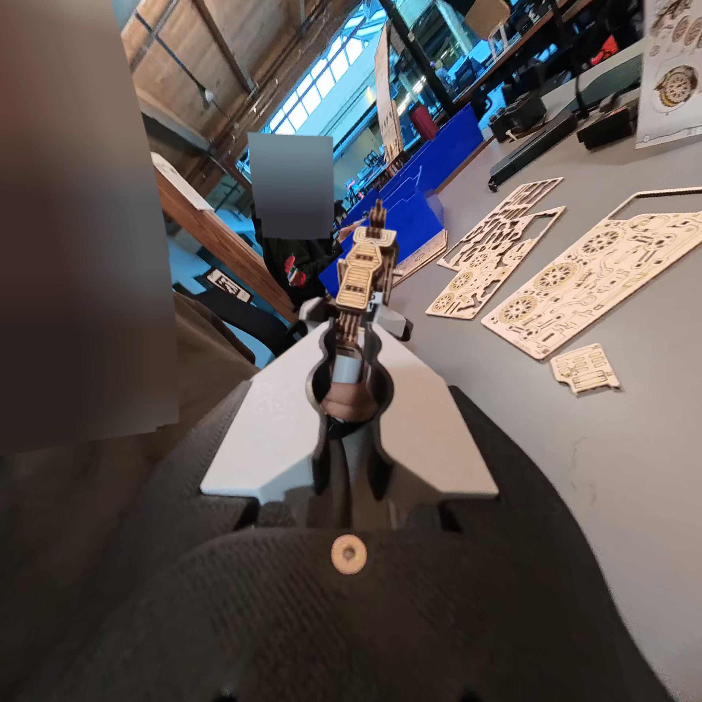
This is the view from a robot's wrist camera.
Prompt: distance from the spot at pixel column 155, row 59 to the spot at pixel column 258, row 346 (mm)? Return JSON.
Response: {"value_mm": 3520}

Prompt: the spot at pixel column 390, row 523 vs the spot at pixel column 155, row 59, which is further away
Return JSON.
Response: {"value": "spot at pixel column 155, row 59"}

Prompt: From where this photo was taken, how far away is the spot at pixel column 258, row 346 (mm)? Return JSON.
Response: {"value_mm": 2949}

